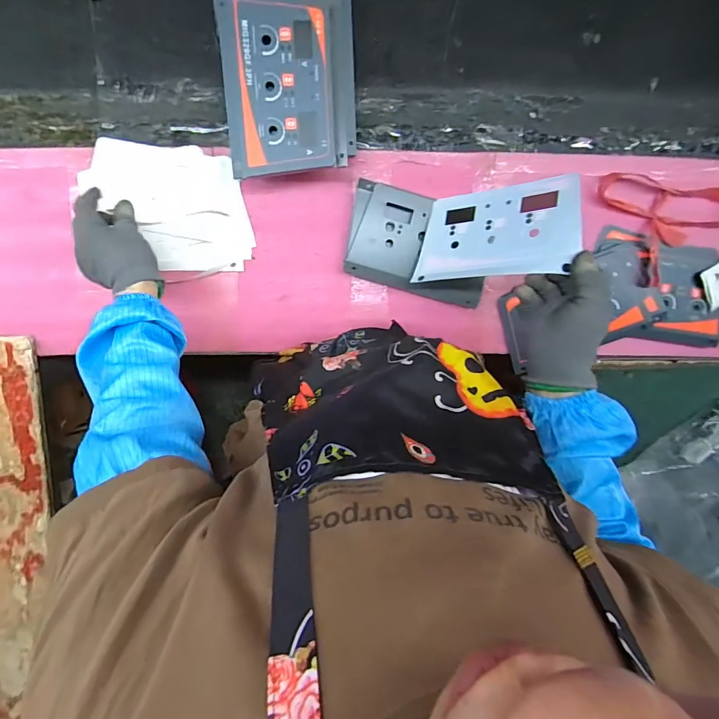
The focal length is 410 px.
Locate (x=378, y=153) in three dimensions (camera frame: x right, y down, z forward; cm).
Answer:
(2.5, -28.7, 55.7)

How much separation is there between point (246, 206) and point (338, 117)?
169mm

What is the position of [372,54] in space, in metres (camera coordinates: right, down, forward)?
(0.017, -0.409, 0.532)

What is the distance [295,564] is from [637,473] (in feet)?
2.06

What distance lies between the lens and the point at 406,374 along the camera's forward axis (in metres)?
0.34

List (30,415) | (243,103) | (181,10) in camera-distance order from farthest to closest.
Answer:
(30,415) > (181,10) > (243,103)

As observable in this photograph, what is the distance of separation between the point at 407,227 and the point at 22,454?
2.146ft

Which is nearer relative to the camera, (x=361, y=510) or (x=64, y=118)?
(x=361, y=510)

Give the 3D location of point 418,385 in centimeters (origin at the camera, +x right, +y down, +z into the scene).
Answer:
(4.7, 2.0, 33.2)

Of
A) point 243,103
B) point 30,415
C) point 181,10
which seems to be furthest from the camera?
point 30,415

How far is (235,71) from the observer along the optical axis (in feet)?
1.50

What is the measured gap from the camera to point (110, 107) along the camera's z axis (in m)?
0.53

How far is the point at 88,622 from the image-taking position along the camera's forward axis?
0.675 feet

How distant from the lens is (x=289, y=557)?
216 mm

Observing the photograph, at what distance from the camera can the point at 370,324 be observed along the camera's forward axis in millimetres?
603

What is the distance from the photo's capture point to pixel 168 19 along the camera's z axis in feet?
1.69

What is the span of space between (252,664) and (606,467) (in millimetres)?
384

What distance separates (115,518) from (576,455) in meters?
0.40

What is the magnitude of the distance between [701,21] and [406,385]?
29.14 inches

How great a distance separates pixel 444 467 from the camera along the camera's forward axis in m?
0.26

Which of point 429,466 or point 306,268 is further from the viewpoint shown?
point 306,268

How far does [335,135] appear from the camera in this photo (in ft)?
1.61

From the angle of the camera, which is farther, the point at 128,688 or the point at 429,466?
the point at 429,466
